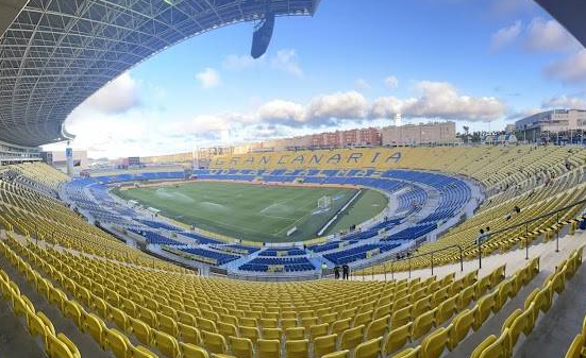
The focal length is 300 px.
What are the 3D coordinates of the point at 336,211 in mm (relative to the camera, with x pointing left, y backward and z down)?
(-5067, -36280, 3940)

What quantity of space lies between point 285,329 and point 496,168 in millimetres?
40506

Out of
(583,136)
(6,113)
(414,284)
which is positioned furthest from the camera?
(583,136)

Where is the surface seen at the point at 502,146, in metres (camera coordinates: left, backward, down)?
(-30.83, -46.68, -4.84)

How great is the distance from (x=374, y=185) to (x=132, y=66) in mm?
37565

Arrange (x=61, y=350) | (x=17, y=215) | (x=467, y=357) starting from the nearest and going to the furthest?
(x=61, y=350), (x=467, y=357), (x=17, y=215)

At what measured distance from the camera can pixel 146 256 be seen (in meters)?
18.1

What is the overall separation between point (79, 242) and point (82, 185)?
59.2 m

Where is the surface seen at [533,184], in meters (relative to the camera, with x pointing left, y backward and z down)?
(-18.07, -23.95, 0.42)

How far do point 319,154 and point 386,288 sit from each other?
66.1 meters

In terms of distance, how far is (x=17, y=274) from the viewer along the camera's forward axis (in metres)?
6.37

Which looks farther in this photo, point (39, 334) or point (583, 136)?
point (583, 136)

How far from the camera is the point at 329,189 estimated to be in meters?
52.2

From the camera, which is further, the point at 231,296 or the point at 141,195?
the point at 141,195

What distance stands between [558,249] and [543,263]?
115cm

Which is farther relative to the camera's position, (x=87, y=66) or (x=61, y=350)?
(x=87, y=66)

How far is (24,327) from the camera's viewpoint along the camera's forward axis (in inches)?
165

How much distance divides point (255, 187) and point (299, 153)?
2191 cm

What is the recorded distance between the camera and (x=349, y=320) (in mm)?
5257

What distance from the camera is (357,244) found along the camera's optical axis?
77.3ft

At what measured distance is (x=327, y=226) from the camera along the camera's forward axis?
31001 millimetres

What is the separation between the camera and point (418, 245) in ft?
67.6

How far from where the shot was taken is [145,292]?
6.98m
